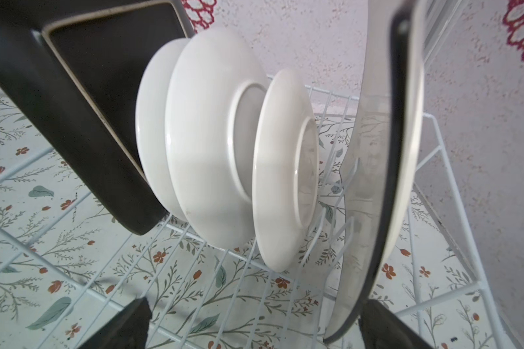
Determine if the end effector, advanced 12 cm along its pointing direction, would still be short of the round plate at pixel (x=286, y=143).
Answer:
No
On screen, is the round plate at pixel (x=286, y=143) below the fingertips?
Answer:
No
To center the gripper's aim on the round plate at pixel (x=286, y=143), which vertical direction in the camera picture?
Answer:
Up
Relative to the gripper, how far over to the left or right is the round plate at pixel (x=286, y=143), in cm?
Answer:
Right: 2 cm
